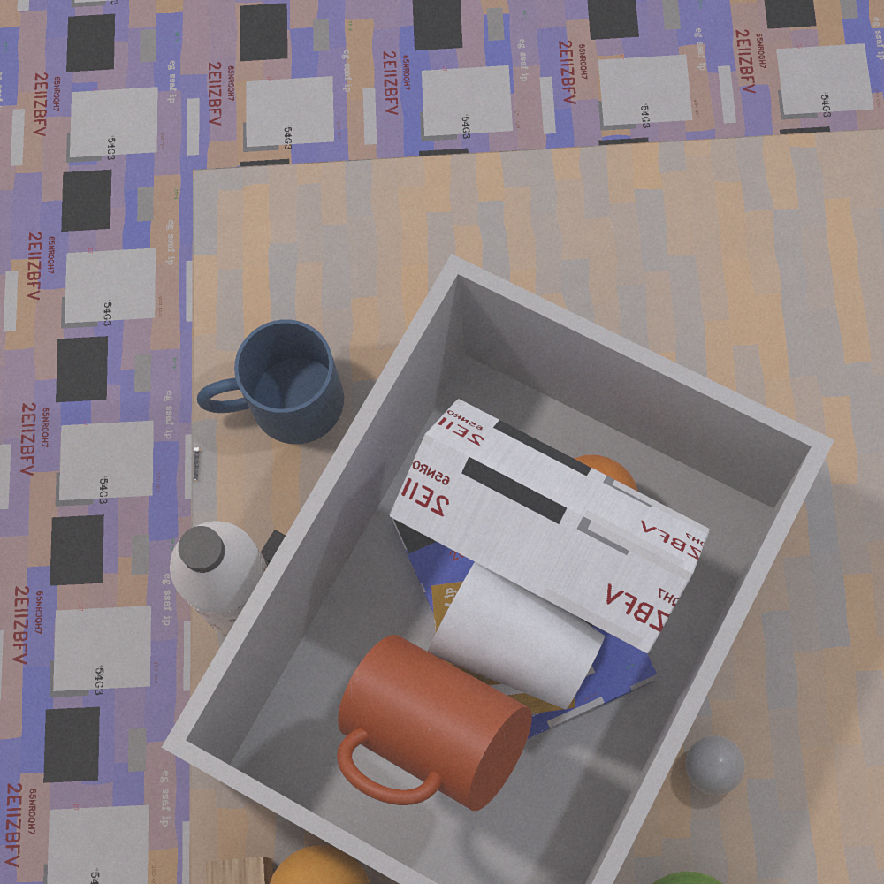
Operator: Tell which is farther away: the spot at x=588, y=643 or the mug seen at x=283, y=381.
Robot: The mug seen at x=283, y=381 is the farther one.
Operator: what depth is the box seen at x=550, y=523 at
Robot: Approximately 1038 mm.
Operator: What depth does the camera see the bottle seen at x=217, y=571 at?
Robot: Estimated at 1093 mm.
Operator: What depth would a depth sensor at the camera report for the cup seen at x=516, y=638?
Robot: It's about 1052 mm away.
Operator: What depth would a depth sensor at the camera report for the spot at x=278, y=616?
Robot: It's about 1120 mm away.
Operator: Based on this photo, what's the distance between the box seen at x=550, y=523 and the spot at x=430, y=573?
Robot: Somewhere around 212 mm.
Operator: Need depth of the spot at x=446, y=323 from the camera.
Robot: Depth: 1175 mm.
